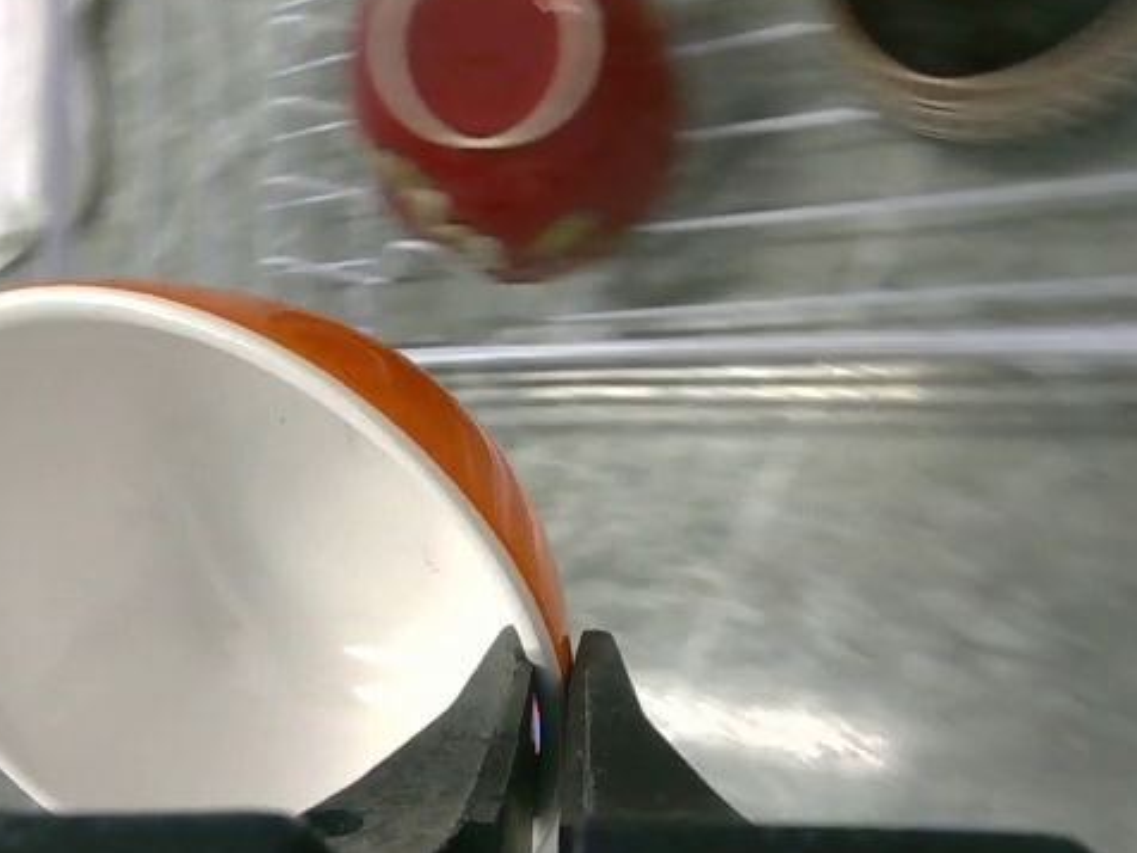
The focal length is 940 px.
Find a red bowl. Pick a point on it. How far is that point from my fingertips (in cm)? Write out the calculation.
Where the fingertips would meet: pixel (558, 652), depth ≈ 14.9 cm
Red bowl: pixel (517, 103), depth ≈ 26.5 cm
Forward = object depth − fingertip depth = 26.5 − 14.9 = 11.6 cm
Right of the fingertips ≈ -1.6 cm
Down from the fingertips ≈ -14.1 cm
Distance = √(forward² + right² + down²) = √(11.6² + (-1.6)² + (-14.1)²) = 18.3 cm
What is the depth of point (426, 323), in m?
0.419
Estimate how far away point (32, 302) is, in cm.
12.1
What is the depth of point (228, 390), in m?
0.154
